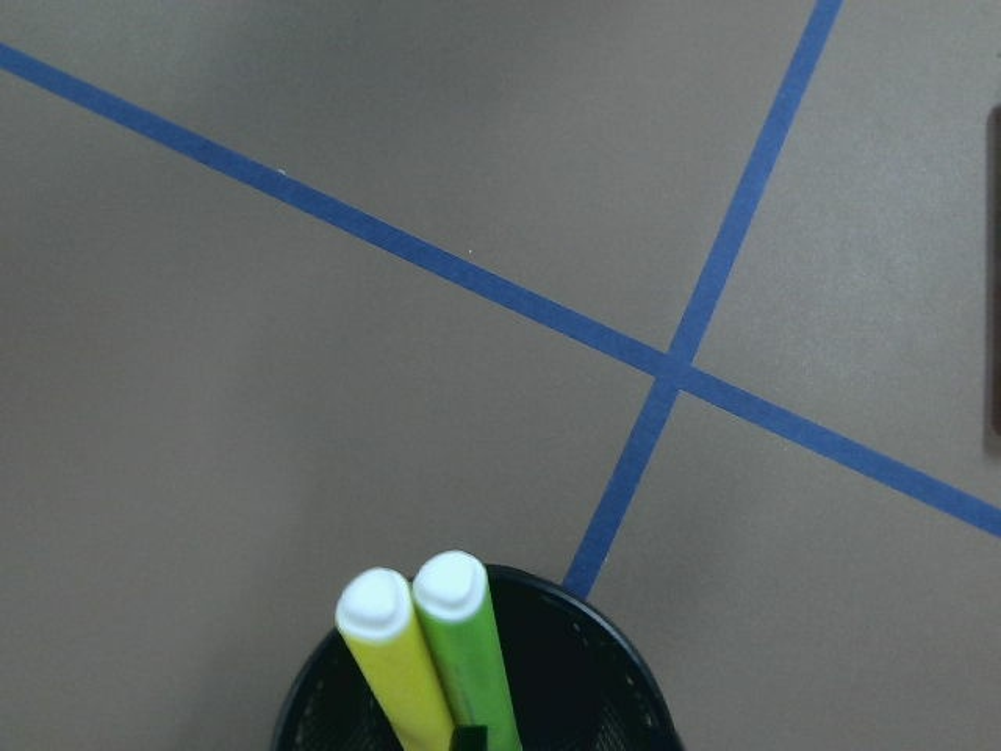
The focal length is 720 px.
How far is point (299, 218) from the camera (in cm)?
28.3
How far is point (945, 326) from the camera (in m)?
0.27
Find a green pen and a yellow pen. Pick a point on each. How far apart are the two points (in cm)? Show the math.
Green pen: at (454, 603), depth ≈ 15.4 cm
Yellow pen: at (377, 621), depth ≈ 15.0 cm
Difference across the image ≈ 1.6 cm
Depth difference = 15.4 − 15.0 = 0.4 cm
Straight-line distance = √(difference across the image² + depth difference²) = √(1.6² + 0.4²) = 1.6 cm
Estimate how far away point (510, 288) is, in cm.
27.7
